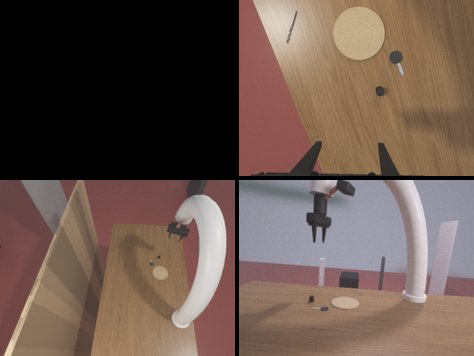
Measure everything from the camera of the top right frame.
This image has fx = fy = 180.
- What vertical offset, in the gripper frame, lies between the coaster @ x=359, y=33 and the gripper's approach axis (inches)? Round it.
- 4 in up.
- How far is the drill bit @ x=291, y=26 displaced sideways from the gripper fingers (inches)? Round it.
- 5 in left.
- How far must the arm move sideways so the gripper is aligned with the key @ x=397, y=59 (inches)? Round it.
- 3 in right.
